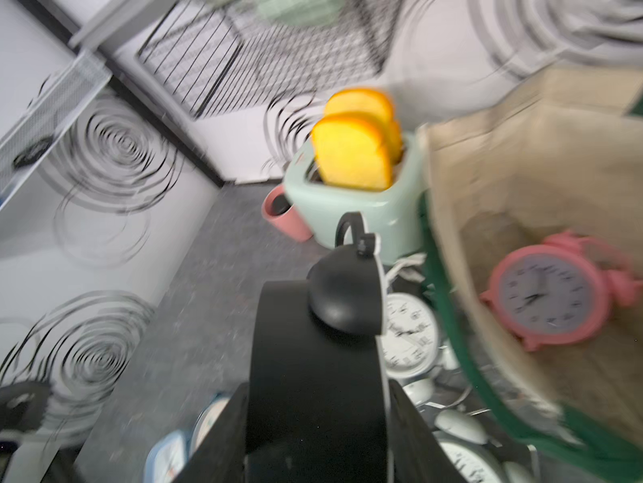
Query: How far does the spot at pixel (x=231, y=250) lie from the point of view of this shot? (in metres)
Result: The spot at pixel (x=231, y=250) lies at roughly 0.674 metres from the camera.
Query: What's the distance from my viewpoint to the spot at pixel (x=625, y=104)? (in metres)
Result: The spot at pixel (x=625, y=104) sits 0.224 metres from the camera.
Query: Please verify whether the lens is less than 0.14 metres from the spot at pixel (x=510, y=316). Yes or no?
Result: no
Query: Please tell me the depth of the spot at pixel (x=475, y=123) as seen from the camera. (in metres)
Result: The z-distance from the camera to the spot at pixel (x=475, y=123) is 0.250 metres.
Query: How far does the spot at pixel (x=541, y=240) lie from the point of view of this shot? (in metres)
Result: From where the picture was taken, the spot at pixel (x=541, y=240) is about 0.384 metres away.
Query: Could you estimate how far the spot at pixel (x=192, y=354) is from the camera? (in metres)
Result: The spot at pixel (x=192, y=354) lies at roughly 0.570 metres from the camera.
